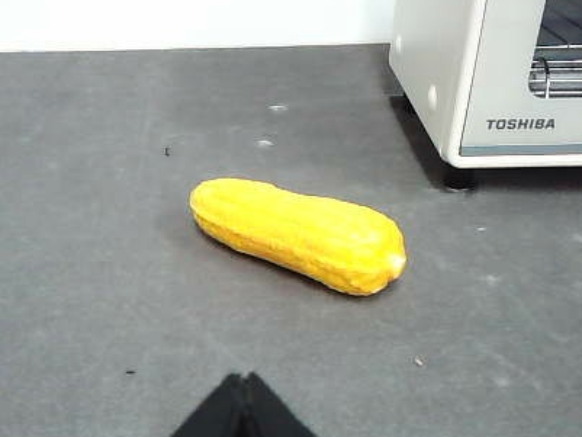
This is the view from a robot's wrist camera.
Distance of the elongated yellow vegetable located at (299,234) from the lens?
Roughly 34.1 centimeters.
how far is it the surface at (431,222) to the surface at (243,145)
Just about 17.1 centimeters.
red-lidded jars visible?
no
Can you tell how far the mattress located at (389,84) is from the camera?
I don't see a mattress.
